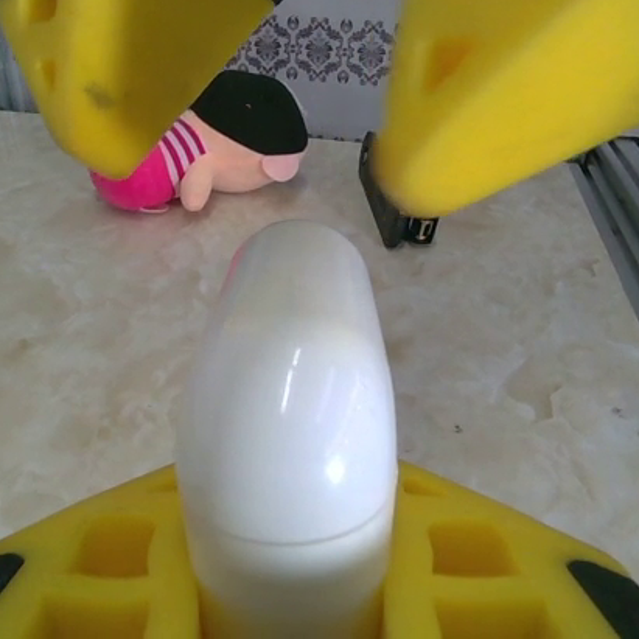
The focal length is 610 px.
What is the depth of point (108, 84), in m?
0.104
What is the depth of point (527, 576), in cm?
5.9
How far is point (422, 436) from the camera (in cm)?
29.7
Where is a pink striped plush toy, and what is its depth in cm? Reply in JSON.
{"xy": [241, 140], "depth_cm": 48.7}
